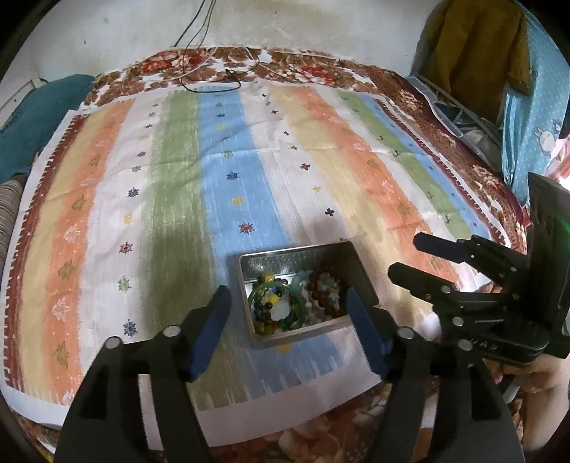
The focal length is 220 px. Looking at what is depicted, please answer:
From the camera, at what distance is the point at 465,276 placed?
359mm

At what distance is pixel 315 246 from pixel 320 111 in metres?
0.52

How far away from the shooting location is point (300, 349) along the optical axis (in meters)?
0.24

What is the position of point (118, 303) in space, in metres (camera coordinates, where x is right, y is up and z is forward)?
(-0.223, -0.089, 0.212)

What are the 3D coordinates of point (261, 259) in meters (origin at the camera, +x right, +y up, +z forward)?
(-0.031, -0.027, 0.244)

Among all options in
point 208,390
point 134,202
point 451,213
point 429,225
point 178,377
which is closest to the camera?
point 178,377

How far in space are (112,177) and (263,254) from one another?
0.35m

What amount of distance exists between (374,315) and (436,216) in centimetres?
48.9

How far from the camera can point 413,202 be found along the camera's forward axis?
452mm

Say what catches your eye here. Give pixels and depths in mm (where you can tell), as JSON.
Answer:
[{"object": "green bangle", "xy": [265, 287]}, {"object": "floral bedspread", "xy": [410, 96], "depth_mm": 885}, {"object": "dark red bead bracelet", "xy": [321, 281]}, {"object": "striped cloth", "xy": [232, 170], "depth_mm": 382}, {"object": "open silver tin", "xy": [245, 264], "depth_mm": 241}]

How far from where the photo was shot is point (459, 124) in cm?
80.8

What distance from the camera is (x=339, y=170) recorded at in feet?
1.45

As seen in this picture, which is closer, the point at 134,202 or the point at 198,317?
the point at 198,317

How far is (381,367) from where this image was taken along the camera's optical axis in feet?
0.21

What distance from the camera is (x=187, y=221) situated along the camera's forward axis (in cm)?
30.7

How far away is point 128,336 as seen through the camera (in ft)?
0.64

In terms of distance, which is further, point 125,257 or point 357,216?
point 357,216

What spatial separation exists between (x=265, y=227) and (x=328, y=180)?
0.17m
